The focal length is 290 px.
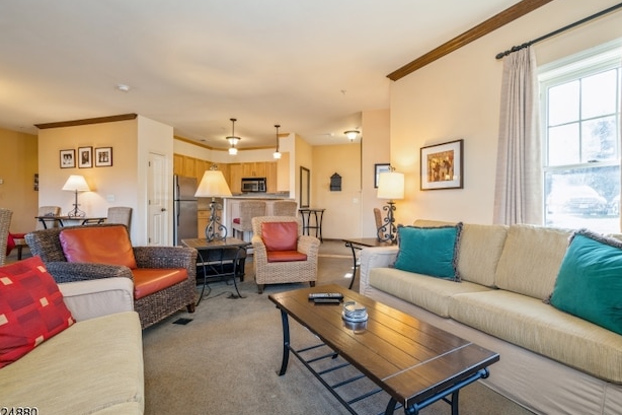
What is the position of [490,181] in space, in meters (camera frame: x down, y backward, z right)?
(-0.24, -2.70, 1.65)

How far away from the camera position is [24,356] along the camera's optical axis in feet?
3.89

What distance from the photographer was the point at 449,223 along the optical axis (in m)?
2.72

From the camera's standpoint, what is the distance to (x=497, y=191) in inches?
100

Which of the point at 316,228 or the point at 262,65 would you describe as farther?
the point at 316,228

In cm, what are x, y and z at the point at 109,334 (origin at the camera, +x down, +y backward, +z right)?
(60, -137, -95)

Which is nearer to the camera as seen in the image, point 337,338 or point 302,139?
point 337,338

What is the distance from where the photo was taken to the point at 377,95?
4.36 metres

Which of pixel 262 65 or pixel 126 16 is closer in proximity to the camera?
pixel 126 16

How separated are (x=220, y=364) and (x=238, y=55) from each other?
2.99m

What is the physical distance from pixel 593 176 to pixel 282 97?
3.68 m

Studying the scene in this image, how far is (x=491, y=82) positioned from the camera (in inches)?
105

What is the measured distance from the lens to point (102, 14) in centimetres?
245

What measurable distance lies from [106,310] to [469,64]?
11.9 ft

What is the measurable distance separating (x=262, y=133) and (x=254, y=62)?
3328 mm

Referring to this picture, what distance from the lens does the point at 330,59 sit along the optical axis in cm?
327

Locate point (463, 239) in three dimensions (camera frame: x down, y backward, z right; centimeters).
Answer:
(27, -248, 129)

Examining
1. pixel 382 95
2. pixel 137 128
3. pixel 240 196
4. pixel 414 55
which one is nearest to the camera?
pixel 414 55

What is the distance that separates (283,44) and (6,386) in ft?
10.2

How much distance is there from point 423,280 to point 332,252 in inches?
157

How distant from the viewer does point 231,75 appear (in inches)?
144

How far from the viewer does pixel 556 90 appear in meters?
2.35

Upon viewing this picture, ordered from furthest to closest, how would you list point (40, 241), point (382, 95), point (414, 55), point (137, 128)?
point (137, 128)
point (382, 95)
point (414, 55)
point (40, 241)
